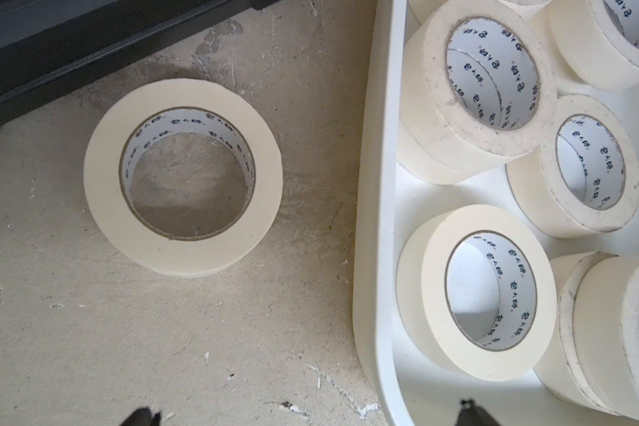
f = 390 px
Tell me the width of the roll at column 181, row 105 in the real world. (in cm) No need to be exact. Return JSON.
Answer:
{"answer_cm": 12}
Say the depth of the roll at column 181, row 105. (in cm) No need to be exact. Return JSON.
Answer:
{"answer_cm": 25}
